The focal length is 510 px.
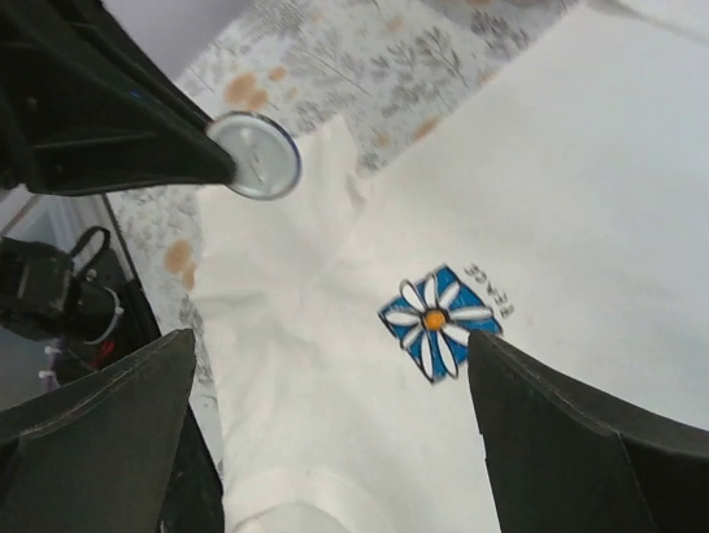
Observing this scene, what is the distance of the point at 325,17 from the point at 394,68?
0.14 meters

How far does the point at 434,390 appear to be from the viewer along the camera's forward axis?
378mm

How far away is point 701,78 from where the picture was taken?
1.236 ft

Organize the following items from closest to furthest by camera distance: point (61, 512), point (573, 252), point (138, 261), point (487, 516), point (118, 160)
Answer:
point (61, 512) < point (118, 160) < point (487, 516) < point (573, 252) < point (138, 261)

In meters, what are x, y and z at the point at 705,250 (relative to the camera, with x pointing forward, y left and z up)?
(0.334, -0.226, 0.010)

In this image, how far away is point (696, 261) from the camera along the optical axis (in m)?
0.33

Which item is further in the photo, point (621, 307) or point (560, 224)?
point (560, 224)

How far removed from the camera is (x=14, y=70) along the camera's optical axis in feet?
0.60

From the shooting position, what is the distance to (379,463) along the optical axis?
376 mm

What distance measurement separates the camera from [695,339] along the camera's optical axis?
318 millimetres

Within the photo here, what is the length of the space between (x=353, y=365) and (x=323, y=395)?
0.04 meters

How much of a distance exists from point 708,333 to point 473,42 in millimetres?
318

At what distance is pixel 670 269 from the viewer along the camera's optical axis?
0.34 m

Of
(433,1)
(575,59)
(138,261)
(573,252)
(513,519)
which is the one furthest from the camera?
(138,261)

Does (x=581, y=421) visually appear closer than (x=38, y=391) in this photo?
Yes

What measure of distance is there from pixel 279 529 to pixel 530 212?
0.31 metres

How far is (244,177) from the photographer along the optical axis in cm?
22.6

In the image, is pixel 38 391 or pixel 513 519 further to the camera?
pixel 38 391

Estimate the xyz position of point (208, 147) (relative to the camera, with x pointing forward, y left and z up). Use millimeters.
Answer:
(213, 62, 50)

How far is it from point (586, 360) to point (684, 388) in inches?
2.20

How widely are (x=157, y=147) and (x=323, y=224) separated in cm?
27.7

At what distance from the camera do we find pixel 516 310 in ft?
1.22

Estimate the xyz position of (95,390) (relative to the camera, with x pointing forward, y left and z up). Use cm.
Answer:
(9.4, 4.9, -2.4)
